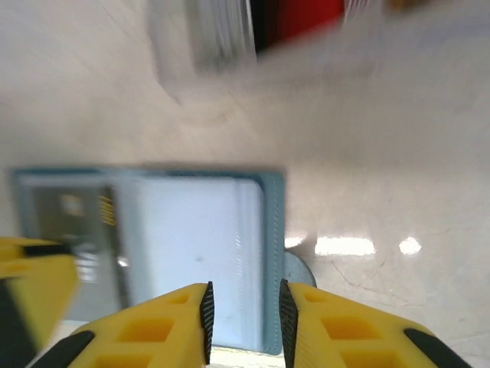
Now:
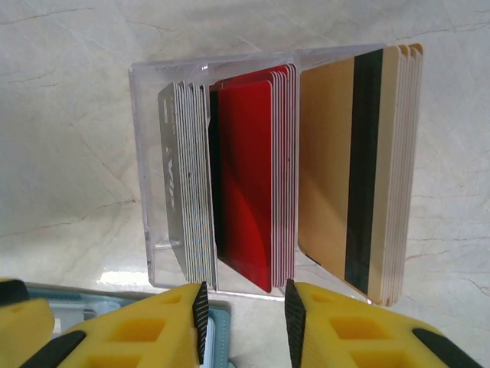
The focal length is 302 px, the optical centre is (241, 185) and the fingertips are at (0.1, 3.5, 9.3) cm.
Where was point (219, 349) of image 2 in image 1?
[271, 227]
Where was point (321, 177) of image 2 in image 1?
out of view
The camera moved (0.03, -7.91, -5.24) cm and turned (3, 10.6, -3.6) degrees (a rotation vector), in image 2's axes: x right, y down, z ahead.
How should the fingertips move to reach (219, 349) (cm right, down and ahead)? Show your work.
Same point in image 1: (271, 227)
Lens distortion: small
Corrected for the turn = (271, 227) rotated by (-3, -10.6, 3.6) degrees = (212, 243)
Parallax in y = 243 − 349 = -106 px
Pixels from centre = 243 − 185 = 58 px
Depth = (focal length × move down − pixels from centre × move ahead) ÷ parallax = (302 × (-7.91) − 58 × (-5.24)) ÷ (-106) = (-2388.82 − (-303.92)) ÷ (-106) = -2084.9 ÷ (-106) = 19.7 cm
Right of the camera = (x − centre x) × depth ÷ focal length = (219 − 241) × 19.7 ÷ 302 = -1.4 cm
Down from the camera = (y − centre y) × depth ÷ focal length = (349 − 185) × 19.7 ÷ 302 = 10.7 cm
Offset = (right, down, depth) − fingertips = (-1.4, 10.7, 19.7) − (0.1, 3.5, 9.3) = (-1.5, 7.2, 10.4) cm
Would closing now pinch that exact spot? no
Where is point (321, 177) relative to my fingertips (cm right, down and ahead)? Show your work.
Same point in image 1: out of view, so can't triangulate
Depth by eye ≈ 12.8 cm
Right of the camera = (x − centre x) × depth ÷ focal length = (321 − 241) × 12.8 ÷ 302 = 3.4 cm
Down from the camera = (y − centre y) × depth ÷ focal length = (177 − 185) × 12.8 ÷ 302 = -0.3 cm
Offset = (right, down, depth) − fingertips = (3.4, -0.3, 12.8) − (0.1, 3.5, 9.3) = (3.3, -3.8, 3.5) cm
Would closing now pinch that exact spot? no
